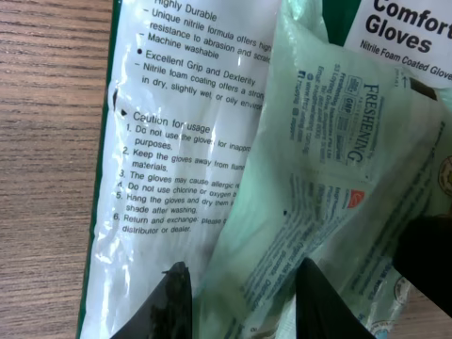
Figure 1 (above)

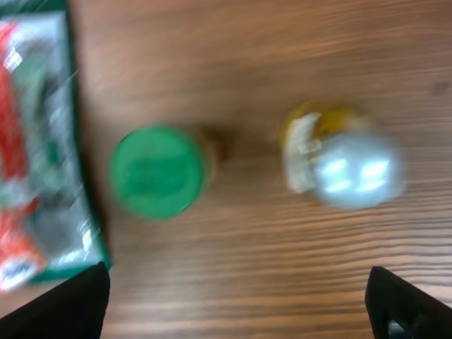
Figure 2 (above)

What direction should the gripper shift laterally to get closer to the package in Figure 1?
right
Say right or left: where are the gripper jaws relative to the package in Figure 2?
right
